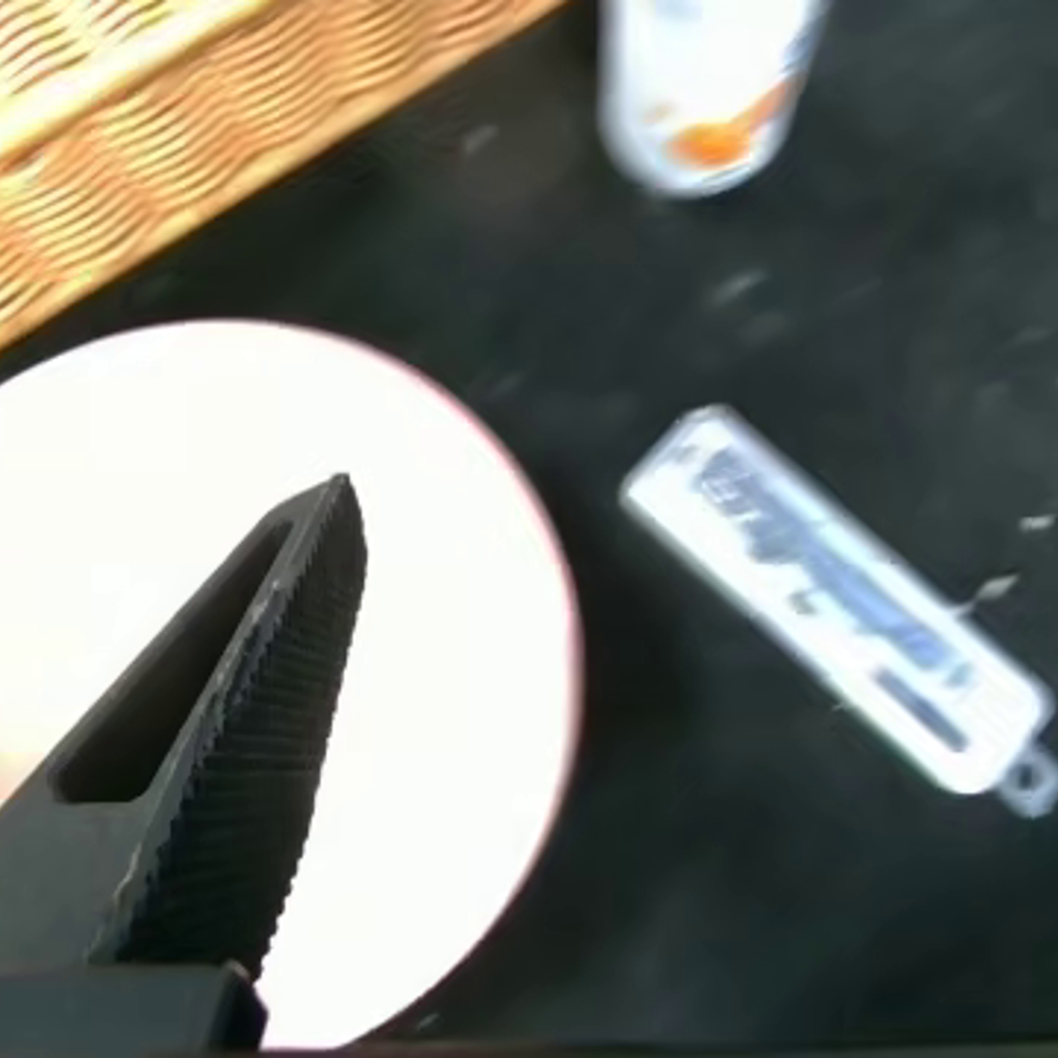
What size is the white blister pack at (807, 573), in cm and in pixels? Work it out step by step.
Actual size ≈ 14.6 cm
Edge pixels: (658, 442), (1057, 794)
Size in the image = √((1057 - 658)² + (794 - 442)²) = 532 px
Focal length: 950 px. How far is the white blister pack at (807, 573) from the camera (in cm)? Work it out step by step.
Distance from the camera = focal length · actual size / size in the image = 950 · 14.6 / 532 = 26.1 cm
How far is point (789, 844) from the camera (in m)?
0.253
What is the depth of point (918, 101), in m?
0.297
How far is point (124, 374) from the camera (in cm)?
20.5
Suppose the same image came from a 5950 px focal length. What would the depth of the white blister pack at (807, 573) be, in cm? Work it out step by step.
Distance from the camera = focal length · actual size / size in the image = 5950 · 14.6 / 532 = 163.3 cm
